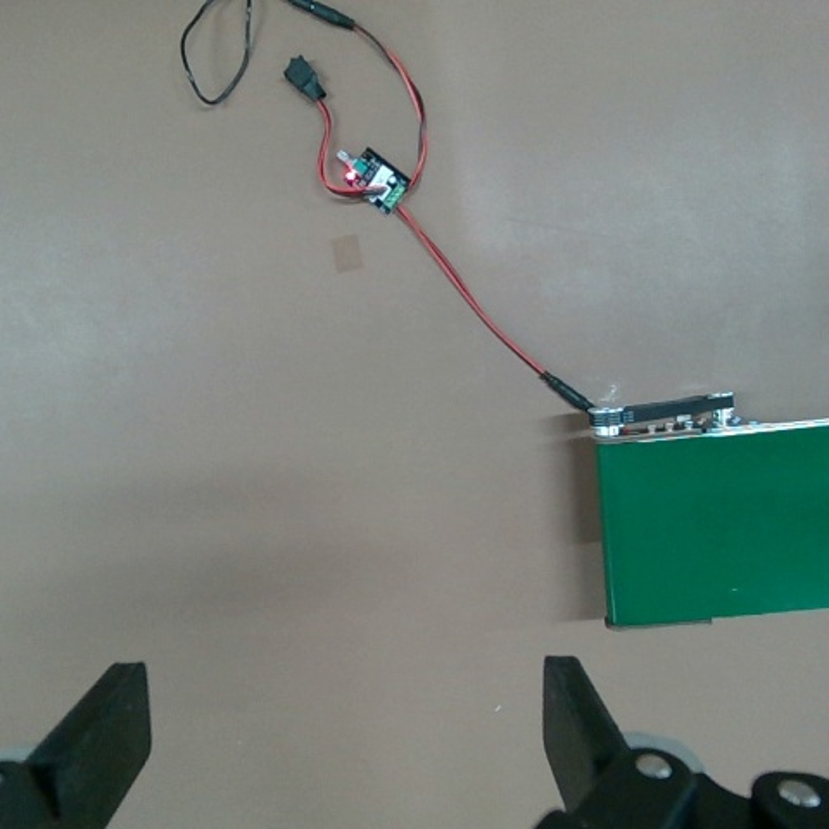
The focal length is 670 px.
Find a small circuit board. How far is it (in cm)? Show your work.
Position in the image: (370, 171)
Edges: (343, 150), (399, 199)
Apparent size = √((399 - 343)² + (199 - 150)²) = 74 px
Real size ≈ 6.5 cm
Distance from the camera = focal length · real size / apparent size = 670 · 6.5 / 74 = 58.9 cm
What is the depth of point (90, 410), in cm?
60.9
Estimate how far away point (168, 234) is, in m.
0.59
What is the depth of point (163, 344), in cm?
59.9
